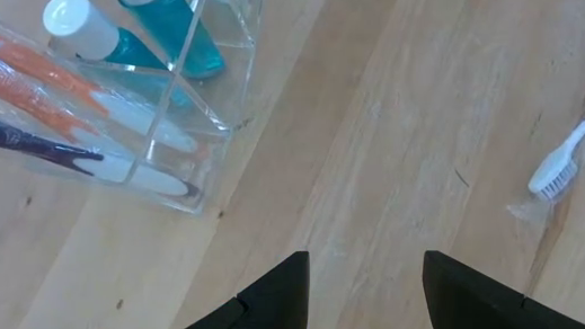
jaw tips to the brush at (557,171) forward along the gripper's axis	10.8 centimeters.
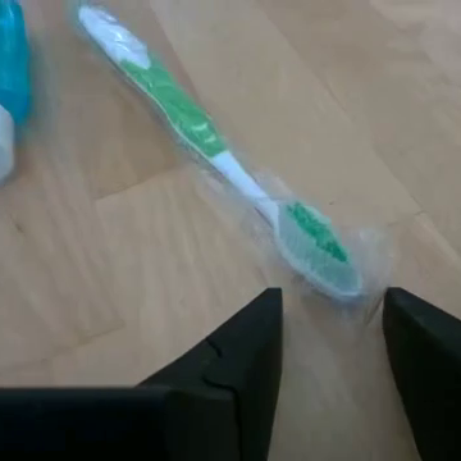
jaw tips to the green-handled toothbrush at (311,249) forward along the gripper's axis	1.8 centimeters.
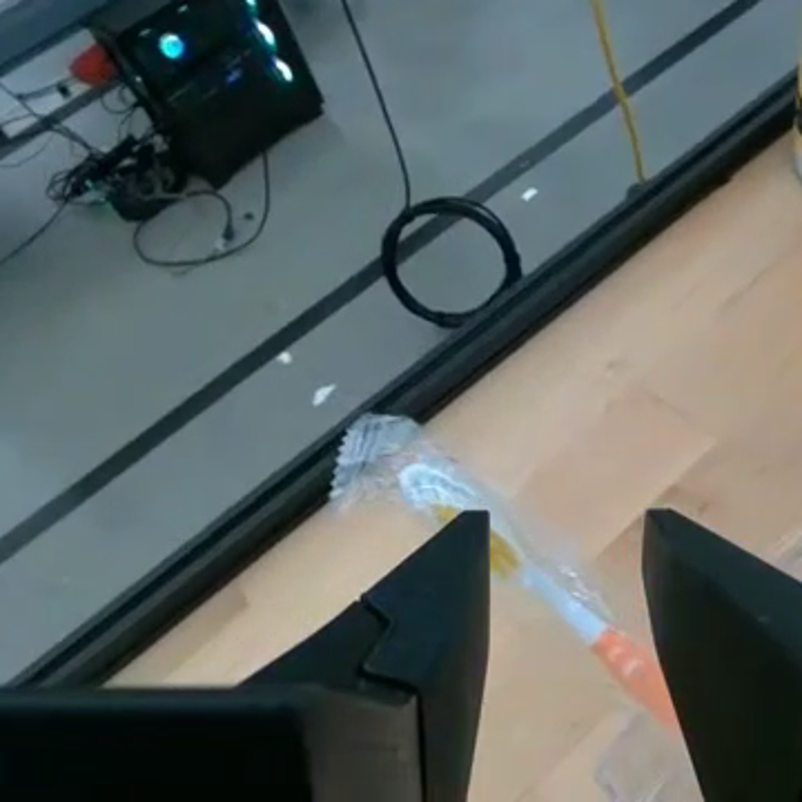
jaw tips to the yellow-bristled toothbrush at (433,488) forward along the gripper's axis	20.3 centimeters.
